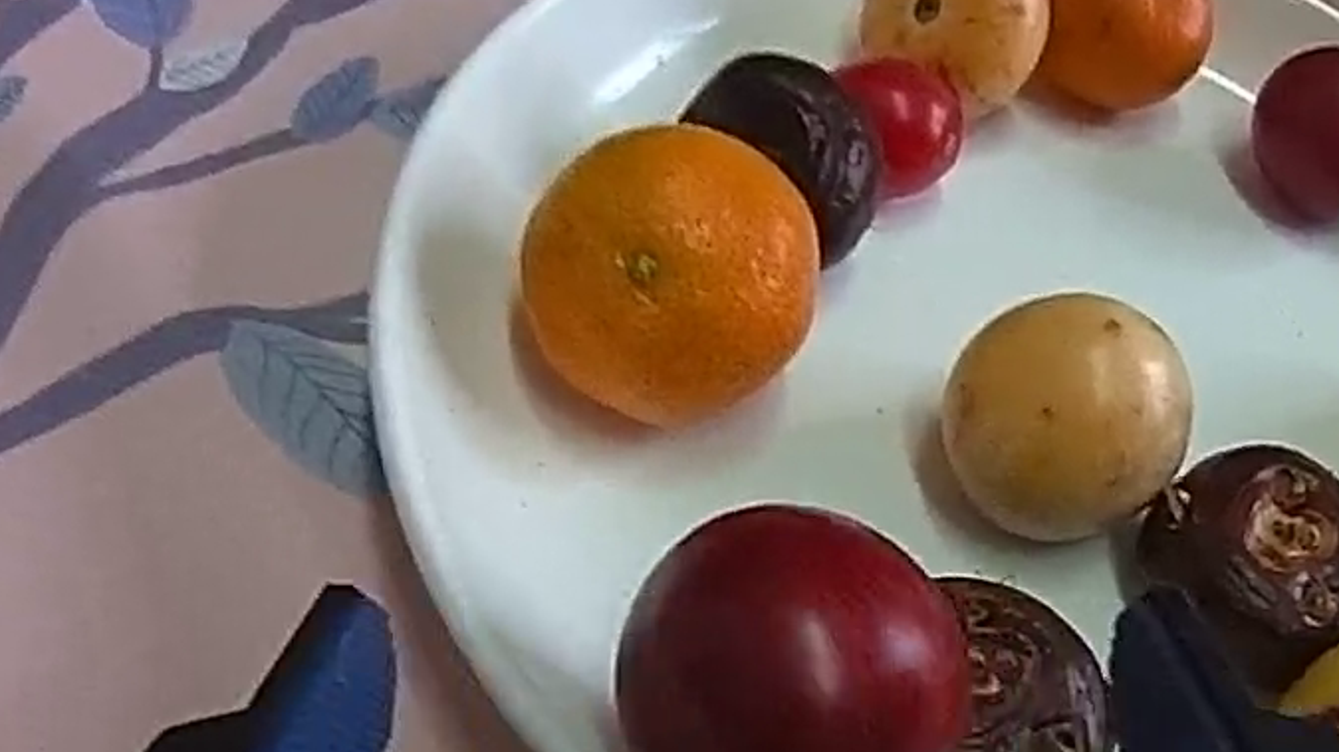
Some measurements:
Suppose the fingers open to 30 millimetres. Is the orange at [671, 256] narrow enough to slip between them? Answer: Nope
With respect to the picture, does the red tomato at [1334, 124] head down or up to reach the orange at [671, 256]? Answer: Down
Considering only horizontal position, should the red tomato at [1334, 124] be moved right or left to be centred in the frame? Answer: Left
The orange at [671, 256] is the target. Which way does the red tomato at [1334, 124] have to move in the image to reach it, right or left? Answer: Left
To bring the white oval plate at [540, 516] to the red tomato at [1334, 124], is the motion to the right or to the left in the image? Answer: Right
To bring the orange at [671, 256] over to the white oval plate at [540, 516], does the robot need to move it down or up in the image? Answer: Down
